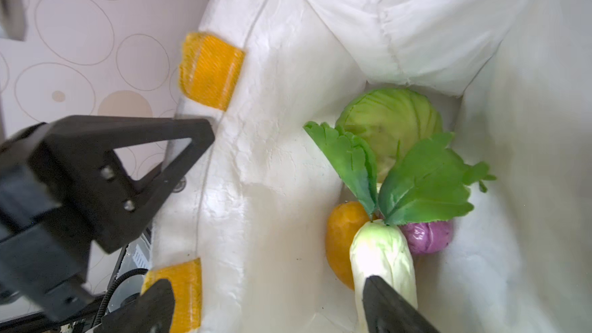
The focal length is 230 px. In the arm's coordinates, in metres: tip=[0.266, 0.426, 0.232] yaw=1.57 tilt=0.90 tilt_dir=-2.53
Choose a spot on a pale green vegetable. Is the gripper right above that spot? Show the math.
Pale green vegetable: pixel (380, 255)
Going straight down, the gripper lands at: (352, 251)
Offset right in the image ~ 0.022 m
Offset up in the image ~ -0.001 m
Image right, in the arm's axes = (cos(yaw), sin(yaw)) = (cos(1.57), sin(1.57)) = (0.001, 1.000)
Image up, in the arm's axes = (-sin(yaw), cos(yaw)) = (-1.000, 0.001)
Move = offset right * image right + offset up * image up = 0.022 * (0.001, 1.000) + (-0.001) * (-1.000, 0.001) = (0.001, 0.022) m
Target = tip + move = (0.266, 0.426) + (0.001, 0.022) = (0.267, 0.448) m
Length of the move = sqrt(0.001**2 + 0.022**2) = 0.022 m
Lined up (within 0.02 m)? 0.022 >= 0.02, so no
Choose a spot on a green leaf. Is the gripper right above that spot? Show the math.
Green leaf: pixel (360, 178)
Going straight down, the gripper lands at: (352, 251)
Offset right in the image ~ 0.016 m
Offset up in the image ~ 0.055 m
Image right, in the arm's axes = (cos(yaw), sin(yaw)) = (cos(1.57), sin(1.57)) = (0.001, 1.000)
Image up, in the arm's axes = (-sin(yaw), cos(yaw)) = (-1.000, 0.001)
Move = offset right * image right + offset up * image up = 0.016 * (0.001, 1.000) + 0.055 * (-1.000, 0.001) = (-0.055, 0.016) m
Target = tip + move = (0.266, 0.426) + (-0.055, 0.016) = (0.211, 0.442) m
Length of the move = sqrt((-0.055)**2 + 0.016**2) = 0.057 m
Lined up (within 0.02 m)? 0.057 >= 0.02, so no
